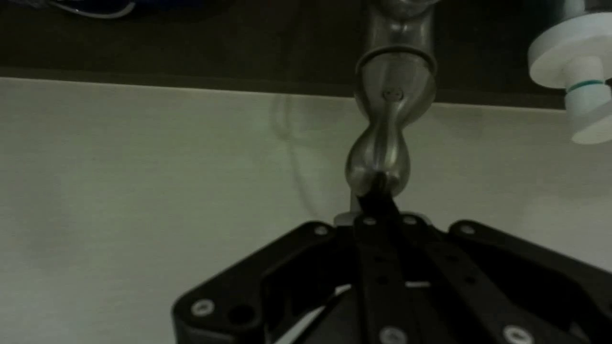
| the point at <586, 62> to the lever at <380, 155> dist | 167 millimetres |
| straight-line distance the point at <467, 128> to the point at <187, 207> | 291 millimetres |
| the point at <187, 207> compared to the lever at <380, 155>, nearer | the lever at <380, 155> |
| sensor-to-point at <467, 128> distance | 322 millimetres |
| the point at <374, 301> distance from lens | 78 millimetres |
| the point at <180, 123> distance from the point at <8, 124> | 207 millimetres |
